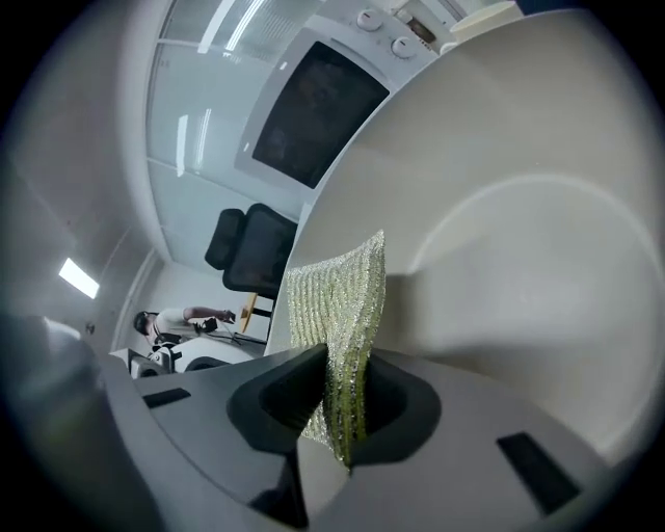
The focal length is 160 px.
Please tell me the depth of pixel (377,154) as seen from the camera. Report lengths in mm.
117 mm.
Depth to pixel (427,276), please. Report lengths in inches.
It's roughly 5.0 in from the lens.
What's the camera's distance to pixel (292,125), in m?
Approximately 0.245 m.
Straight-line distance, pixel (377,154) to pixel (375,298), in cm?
roughly 11.9 cm
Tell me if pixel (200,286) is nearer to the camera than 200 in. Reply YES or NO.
YES
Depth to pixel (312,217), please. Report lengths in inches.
5.3 in, roughly.
